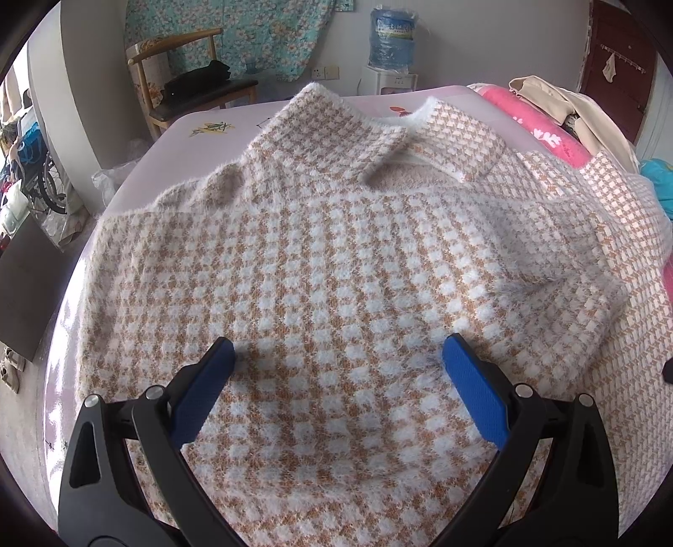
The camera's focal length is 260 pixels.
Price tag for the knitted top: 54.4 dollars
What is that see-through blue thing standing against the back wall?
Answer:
It is a large water bottle on a dispenser.
What's the camera depth reading for point 271,111 in m? Tell me briefly.
Answer:
Point 271,111 sits about 0.318 metres away.
Which lies at the greater depth: the fuzzy checked coat at 337,269 or the spot at 219,122? Tell me briefly.
Answer:
The spot at 219,122, by depth.
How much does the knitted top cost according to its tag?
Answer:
The knitted top costs 54.4 dollars.
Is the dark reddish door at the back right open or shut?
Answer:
It looks shut.
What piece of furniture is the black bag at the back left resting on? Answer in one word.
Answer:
Chair
